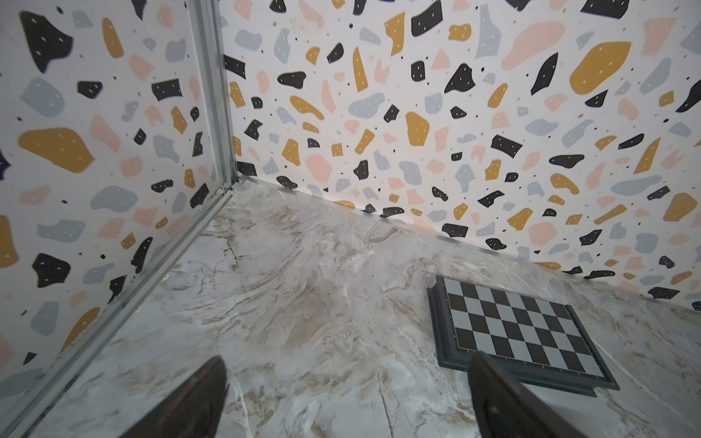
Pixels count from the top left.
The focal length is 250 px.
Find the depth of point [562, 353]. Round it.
14 inches
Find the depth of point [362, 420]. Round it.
11 inches
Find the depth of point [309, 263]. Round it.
17 inches
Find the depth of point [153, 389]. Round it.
11 inches
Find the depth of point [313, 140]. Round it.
19 inches
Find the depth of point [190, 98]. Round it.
16 inches
